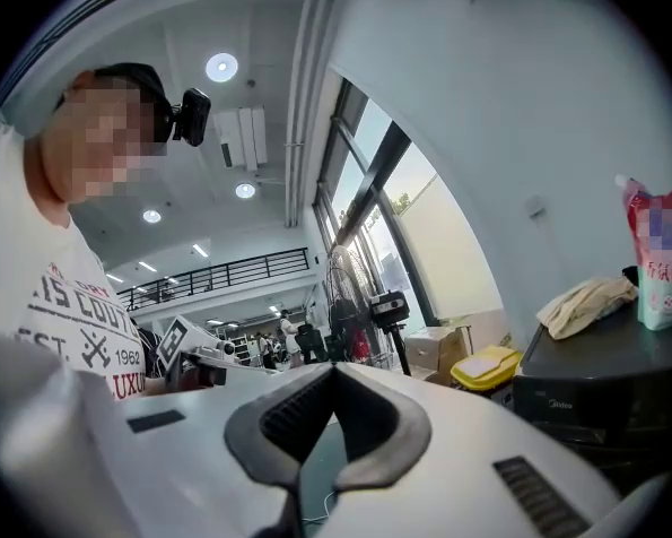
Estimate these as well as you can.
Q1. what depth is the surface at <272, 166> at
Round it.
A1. I'd estimate 4.1 meters.

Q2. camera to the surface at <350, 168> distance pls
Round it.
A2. 2.7 meters from the camera.

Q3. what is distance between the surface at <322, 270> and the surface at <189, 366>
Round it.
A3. roughly 4.1 meters

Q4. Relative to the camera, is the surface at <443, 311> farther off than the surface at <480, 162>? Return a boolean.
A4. true

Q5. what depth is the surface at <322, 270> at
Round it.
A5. Roughly 4.3 meters from the viewpoint.

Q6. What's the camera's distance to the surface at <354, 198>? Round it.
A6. It's about 2.5 meters away.

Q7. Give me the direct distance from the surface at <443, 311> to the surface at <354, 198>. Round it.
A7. About 2.0 meters, straight-line.

